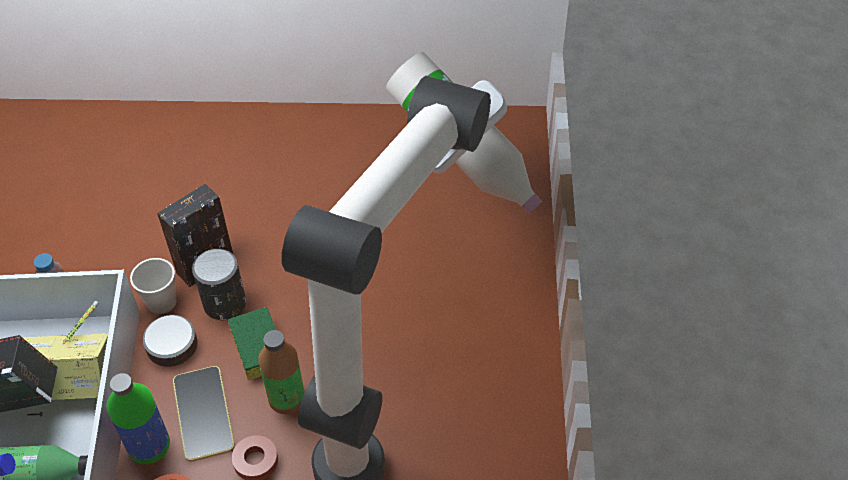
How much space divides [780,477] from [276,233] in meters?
1.35

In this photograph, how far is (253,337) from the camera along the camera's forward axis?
1728mm

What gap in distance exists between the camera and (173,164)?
202.6 cm

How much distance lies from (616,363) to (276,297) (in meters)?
1.14

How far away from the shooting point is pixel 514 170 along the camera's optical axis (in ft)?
5.50

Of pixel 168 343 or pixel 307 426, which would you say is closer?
pixel 307 426

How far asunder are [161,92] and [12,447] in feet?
2.68

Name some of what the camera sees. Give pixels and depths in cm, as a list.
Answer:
- phone (203, 413): 167.2 cm

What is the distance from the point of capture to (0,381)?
1.54 metres

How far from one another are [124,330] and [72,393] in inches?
4.97

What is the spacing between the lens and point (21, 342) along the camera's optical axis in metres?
1.56

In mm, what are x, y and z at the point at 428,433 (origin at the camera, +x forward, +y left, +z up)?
(1654, -7, -304)

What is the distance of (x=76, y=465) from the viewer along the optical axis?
1.57m

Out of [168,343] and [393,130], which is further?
[393,130]

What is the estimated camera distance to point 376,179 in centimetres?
129.4

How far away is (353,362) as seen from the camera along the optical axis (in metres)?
1.36

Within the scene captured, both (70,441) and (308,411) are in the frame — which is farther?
(70,441)

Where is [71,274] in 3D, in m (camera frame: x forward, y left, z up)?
(1.710, 0.572, -0.056)
